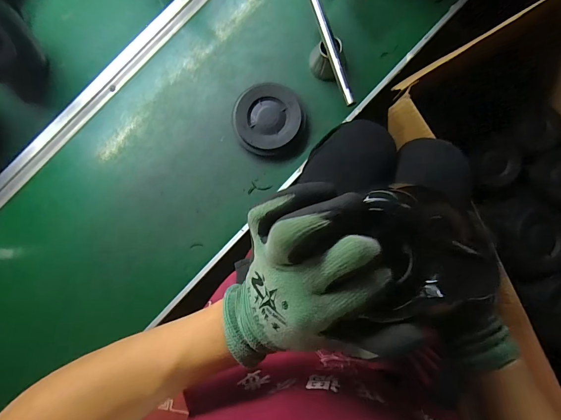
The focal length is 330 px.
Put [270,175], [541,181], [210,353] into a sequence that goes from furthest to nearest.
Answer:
1. [541,181]
2. [270,175]
3. [210,353]

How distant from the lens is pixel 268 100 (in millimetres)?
564

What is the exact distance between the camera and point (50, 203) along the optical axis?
1.875 feet

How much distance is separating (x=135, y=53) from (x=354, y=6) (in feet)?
1.314

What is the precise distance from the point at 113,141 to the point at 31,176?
15.6 centimetres

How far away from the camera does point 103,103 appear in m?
0.590

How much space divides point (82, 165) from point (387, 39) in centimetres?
58.2

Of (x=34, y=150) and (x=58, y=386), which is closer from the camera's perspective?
(x=58, y=386)

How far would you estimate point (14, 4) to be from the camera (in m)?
0.580

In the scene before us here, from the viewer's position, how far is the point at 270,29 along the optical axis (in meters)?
0.588

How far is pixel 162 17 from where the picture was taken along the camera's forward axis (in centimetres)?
59.2

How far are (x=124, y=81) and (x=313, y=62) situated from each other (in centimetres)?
33.6

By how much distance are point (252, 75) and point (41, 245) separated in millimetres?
469

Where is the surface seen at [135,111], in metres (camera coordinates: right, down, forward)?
(-0.254, -0.174, 0.586)

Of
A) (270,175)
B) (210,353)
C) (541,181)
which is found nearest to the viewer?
(210,353)

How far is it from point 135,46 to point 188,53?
94mm

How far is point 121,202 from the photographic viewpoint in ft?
1.881

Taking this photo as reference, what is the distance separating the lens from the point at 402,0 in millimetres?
619

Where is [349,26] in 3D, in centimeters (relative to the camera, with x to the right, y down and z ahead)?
(12.3, -33.0, 59.8)

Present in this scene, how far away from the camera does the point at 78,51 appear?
23.75 inches

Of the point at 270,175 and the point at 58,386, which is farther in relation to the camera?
the point at 270,175

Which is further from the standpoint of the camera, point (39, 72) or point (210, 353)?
point (39, 72)

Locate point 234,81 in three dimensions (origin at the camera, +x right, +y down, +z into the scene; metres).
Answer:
(-0.080, -0.225, 0.585)
